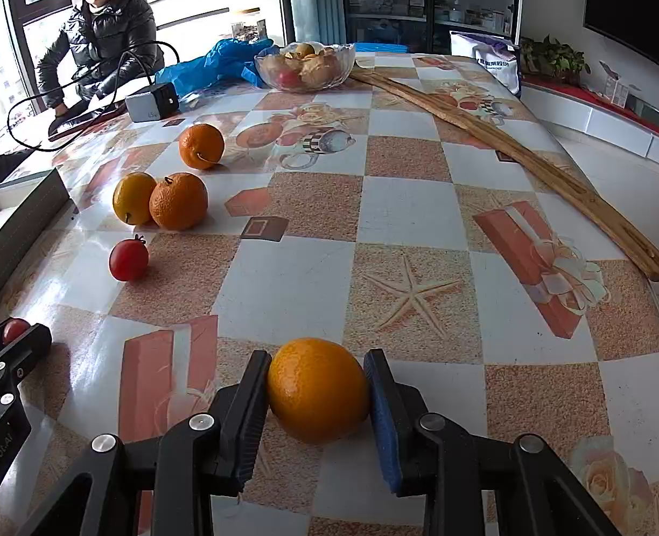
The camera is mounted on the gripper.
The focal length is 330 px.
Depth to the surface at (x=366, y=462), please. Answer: 10.3 cm
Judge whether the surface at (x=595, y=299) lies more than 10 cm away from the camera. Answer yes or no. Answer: yes
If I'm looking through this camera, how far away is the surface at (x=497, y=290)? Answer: 14.9 cm
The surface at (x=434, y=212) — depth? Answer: 19.0 cm
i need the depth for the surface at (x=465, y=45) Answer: 119.4 cm
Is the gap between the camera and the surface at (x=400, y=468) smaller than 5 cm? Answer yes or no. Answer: no
